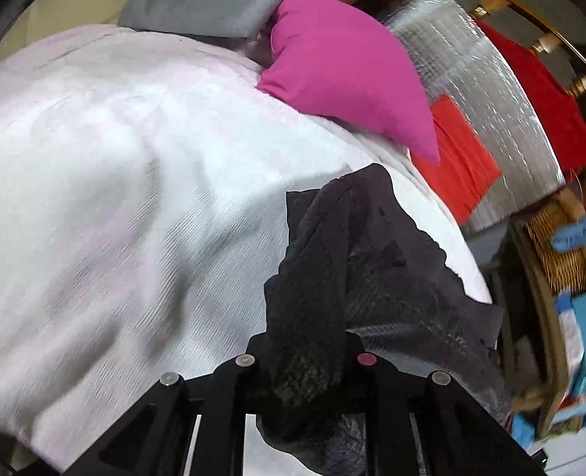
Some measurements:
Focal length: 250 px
**At what distance from the camera does the red cloth seen at (456,155) appear, in metres?**
The depth of the red cloth seen at (456,155) is 0.692 metres.

**Kindly provide the distance between the pink pillow seen at (341,68) and the red cloth seen at (456,155). [metres]**
Going straight from the pink pillow seen at (341,68) to the red cloth seen at (456,155) covers 0.639 metres.

**Straight-line distance, the white bedcover seen at (121,184) to the silver foil mat seen at (473,75), in metres?**
Straight-line distance, the white bedcover seen at (121,184) to the silver foil mat seen at (473,75): 1.077 metres.

**From this vantage point, how far off is the spot at pixel (433,172), in metres?**
Measured from the camera, the spot at pixel (433,172) is 0.674 metres away.

